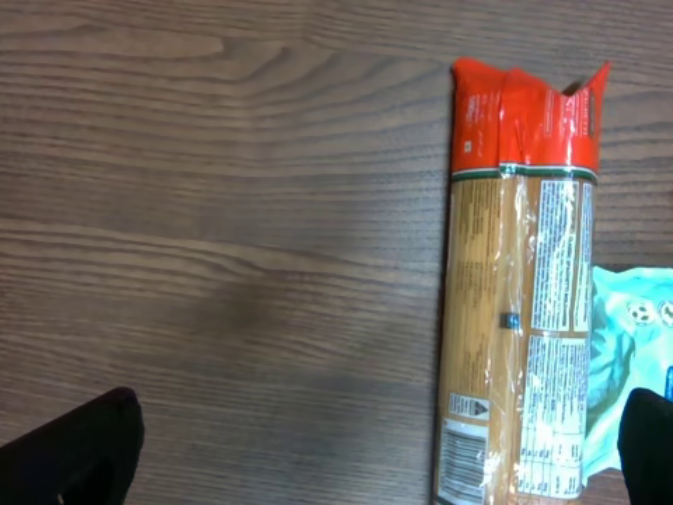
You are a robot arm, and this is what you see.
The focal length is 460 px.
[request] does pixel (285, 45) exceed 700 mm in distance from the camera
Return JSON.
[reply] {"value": false}
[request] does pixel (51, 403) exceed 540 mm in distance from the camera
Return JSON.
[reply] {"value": false}
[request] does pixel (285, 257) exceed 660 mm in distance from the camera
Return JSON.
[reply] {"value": false}
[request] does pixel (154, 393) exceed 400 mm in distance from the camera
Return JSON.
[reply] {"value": false}
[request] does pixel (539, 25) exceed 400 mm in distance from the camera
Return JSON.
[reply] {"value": false}
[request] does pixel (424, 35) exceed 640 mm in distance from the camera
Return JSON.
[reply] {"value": false}
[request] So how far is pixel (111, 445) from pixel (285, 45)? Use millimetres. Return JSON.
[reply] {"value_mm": 251}
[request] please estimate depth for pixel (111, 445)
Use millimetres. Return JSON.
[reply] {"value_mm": 87}
